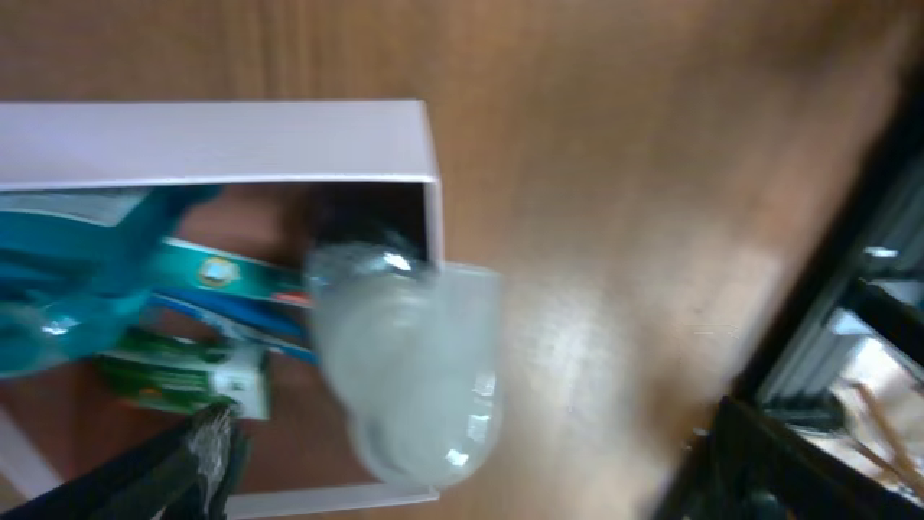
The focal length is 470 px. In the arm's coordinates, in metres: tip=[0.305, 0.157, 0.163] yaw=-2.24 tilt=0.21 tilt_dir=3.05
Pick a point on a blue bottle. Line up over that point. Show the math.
Blue bottle: at (81, 236)
Going straight down, the gripper lands at: (449, 374)
Gap right in the picture ≈ -0.106 m
Gap up in the picture ≈ 0.009 m
Picture right, in the arm's axes = (cos(yaw), sin(yaw)) = (cos(-2.24), sin(-2.24)) = (-0.620, -0.784)
Picture up, in the arm's axes = (-sin(yaw), cos(yaw)) = (0.784, -0.620)
Move = gap right * picture right + gap up * picture up = -0.106 * (-0.620, -0.784) + 0.009 * (0.784, -0.620) = (0.073, 0.078) m
New position = tip + move = (0.305, 0.157) + (0.073, 0.078) = (0.378, 0.235) m
Length of the move = sqrt(0.073^2 + 0.078^2) = 0.107 m
Already lined up (within 0.02 m)? 0.107 >= 0.02, so no
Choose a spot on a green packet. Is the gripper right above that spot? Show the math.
Green packet: at (194, 266)
Going straight down, the gripper lands at: (449, 374)
Gap right in the picture ≈ -0.123 m
Gap up in the picture ≈ -0.060 m (as if seen from straight overhead; perspective puts the point's pixel above the landing spot)
Picture right, in the arm's axes = (cos(yaw), sin(yaw)) = (cos(-2.24), sin(-2.24)) = (-0.620, -0.784)
Picture up, in the arm's axes = (-sin(yaw), cos(yaw)) = (0.784, -0.620)
Move = gap right * picture right + gap up * picture up = -0.123 * (-0.620, -0.784) + (-0.060) * (0.784, -0.620) = (0.029, 0.134) m
New position = tip + move = (0.305, 0.157) + (0.029, 0.134) = (0.334, 0.291) m
Length of the move = sqrt(0.029^2 + 0.134^2) = 0.137 m
Lined up (within 0.02 m)? 0.137 >= 0.02, so no
